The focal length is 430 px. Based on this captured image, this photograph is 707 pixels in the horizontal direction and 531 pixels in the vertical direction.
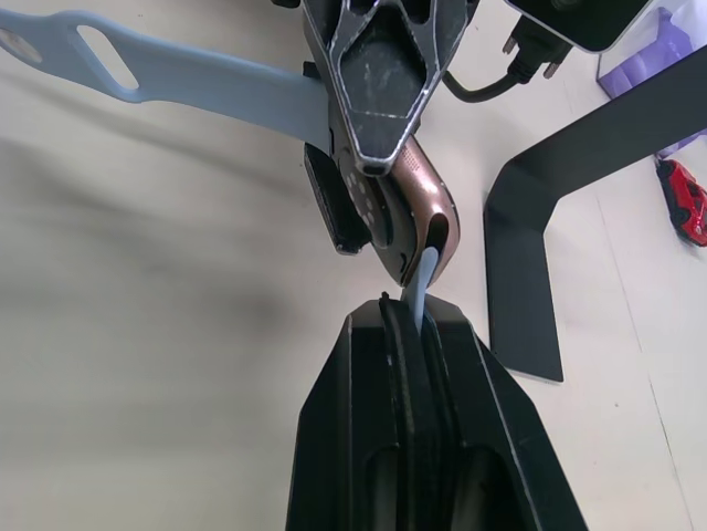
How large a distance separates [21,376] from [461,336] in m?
0.107

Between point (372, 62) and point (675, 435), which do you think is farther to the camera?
point (675, 435)

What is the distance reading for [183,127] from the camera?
15.7 centimetres

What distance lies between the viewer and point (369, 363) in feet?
0.227

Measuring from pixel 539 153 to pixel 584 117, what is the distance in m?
0.029

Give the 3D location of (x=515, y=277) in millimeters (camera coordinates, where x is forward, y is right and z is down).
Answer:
(238, 92, 9)

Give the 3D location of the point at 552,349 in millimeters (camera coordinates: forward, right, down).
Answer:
(233, 111, 48)

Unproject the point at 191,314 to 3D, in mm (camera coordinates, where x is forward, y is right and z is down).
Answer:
(135, -48, 17)

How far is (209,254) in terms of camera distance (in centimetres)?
14.5

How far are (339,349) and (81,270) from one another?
9.0cm

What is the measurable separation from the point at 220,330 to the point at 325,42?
0.097m

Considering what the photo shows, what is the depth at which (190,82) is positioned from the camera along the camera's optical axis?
0.327ft

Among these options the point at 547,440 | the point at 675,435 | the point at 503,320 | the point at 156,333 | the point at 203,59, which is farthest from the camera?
the point at 675,435

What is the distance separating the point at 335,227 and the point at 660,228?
16.46 inches

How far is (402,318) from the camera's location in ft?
0.251

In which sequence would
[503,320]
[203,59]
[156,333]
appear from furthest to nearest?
[503,320]
[156,333]
[203,59]

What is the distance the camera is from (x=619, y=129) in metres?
0.216

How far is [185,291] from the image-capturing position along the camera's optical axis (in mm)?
137

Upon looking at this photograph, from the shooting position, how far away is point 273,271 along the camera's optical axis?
15.5cm

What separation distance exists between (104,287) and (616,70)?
0.502 meters

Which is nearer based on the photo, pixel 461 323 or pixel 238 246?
pixel 461 323

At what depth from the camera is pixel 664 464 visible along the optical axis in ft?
0.843

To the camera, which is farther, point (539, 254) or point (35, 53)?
point (539, 254)
